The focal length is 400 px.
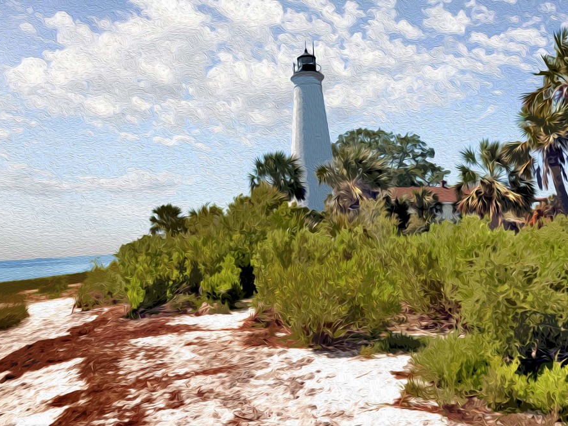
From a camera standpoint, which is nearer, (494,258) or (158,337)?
(494,258)

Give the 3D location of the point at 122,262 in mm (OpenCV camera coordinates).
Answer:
(-3833, 1185, 9506)

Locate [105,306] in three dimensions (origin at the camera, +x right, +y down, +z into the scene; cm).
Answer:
(-457, 241, 1024)

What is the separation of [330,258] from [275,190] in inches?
308

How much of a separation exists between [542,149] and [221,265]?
16.1 metres

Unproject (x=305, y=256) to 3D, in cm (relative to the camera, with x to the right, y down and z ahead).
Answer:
(36, 74, 665)

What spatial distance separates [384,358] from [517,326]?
1.90 m

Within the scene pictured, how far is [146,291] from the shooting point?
29.1 feet

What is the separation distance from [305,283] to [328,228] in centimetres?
661

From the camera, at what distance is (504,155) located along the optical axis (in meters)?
20.4

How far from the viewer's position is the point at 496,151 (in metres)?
20.9

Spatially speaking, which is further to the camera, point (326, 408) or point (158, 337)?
point (158, 337)

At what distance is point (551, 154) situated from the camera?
1753 centimetres

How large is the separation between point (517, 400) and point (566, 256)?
1.54 m

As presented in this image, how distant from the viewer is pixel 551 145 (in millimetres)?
17297

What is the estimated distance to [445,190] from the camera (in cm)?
4785

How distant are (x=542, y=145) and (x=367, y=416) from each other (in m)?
18.4

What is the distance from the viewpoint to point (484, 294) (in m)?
3.98

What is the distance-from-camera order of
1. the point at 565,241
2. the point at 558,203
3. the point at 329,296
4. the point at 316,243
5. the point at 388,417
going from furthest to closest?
1. the point at 558,203
2. the point at 316,243
3. the point at 329,296
4. the point at 565,241
5. the point at 388,417

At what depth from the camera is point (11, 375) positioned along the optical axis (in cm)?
571

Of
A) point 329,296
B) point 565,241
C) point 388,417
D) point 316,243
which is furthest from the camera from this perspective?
point 316,243

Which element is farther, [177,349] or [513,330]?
[177,349]

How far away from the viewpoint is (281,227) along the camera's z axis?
37.0 feet
